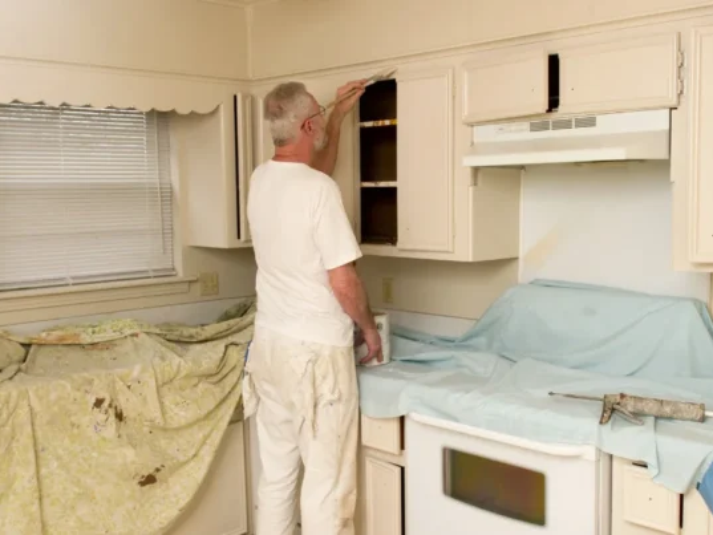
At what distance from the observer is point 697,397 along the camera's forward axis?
93.6 inches

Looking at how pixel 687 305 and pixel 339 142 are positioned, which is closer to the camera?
pixel 687 305

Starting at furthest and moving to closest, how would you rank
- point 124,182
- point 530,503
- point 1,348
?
point 124,182
point 1,348
point 530,503

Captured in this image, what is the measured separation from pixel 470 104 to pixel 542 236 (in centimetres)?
57

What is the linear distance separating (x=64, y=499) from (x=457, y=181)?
168cm

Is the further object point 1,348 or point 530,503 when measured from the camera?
point 1,348

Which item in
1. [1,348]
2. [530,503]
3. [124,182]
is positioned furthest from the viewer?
[124,182]

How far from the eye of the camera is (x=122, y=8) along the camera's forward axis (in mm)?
3061

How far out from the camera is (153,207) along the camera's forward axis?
3.56 metres

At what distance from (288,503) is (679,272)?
4.95 feet

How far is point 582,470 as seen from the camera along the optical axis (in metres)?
2.18

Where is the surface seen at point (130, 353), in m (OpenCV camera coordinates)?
(-0.81, 0.31, 2.89)

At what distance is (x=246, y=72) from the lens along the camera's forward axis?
3490 mm

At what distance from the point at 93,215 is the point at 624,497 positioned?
231cm

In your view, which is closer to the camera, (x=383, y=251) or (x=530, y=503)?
(x=530, y=503)

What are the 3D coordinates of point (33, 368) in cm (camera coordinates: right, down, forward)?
(-109, 34, 273)

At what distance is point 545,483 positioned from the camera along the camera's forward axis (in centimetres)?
227

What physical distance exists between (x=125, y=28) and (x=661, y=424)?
7.61 ft

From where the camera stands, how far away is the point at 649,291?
272cm

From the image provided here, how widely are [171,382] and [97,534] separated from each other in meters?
0.55

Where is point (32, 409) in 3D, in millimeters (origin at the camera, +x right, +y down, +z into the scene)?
(-1011, 443, 2510)

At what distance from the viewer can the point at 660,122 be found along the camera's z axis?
235 cm

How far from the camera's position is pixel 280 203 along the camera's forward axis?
2.57 m
